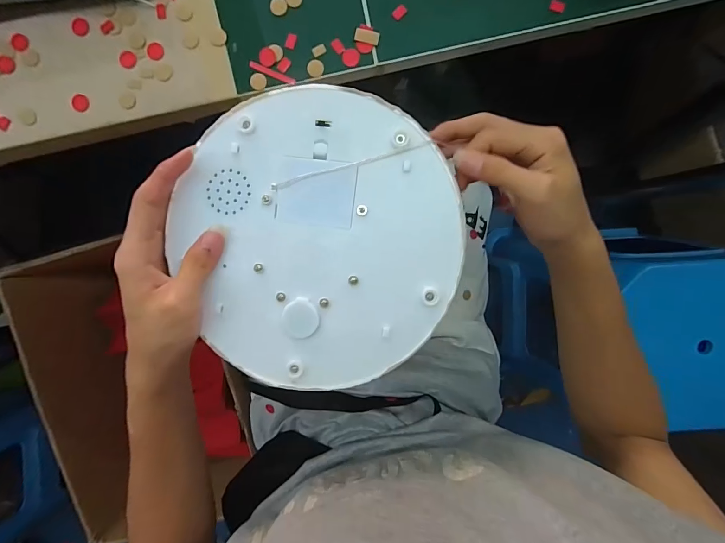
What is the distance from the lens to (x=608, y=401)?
0.316 meters

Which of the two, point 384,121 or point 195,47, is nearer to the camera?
point 384,121

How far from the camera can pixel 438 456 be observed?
308 mm

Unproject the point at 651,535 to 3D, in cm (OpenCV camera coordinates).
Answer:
(15.9, 14.5, 19.7)

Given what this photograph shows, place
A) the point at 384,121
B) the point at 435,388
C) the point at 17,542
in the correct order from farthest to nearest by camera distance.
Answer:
the point at 17,542, the point at 435,388, the point at 384,121

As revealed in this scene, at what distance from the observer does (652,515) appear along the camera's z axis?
204 mm

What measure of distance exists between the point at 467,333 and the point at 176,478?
37.1 centimetres

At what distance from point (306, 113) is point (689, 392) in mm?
981

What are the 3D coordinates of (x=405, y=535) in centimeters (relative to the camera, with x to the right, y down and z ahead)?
(2.5, 15.4, 20.9)

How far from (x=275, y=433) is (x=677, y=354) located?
0.855 meters

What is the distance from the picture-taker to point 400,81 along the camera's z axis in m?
0.904

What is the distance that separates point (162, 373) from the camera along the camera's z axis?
0.260 metres

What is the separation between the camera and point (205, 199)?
0.264m

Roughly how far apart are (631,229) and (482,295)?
60.3 centimetres

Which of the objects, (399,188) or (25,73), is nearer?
(399,188)

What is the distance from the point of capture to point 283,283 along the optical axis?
260mm

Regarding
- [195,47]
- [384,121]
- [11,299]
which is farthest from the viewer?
[11,299]

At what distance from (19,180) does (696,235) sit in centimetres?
160.4

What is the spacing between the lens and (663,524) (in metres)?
0.197

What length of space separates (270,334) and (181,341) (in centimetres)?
6.1

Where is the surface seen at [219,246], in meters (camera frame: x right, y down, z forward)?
(-0.103, -0.018, 0.259)

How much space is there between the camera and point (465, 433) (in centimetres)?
39.6
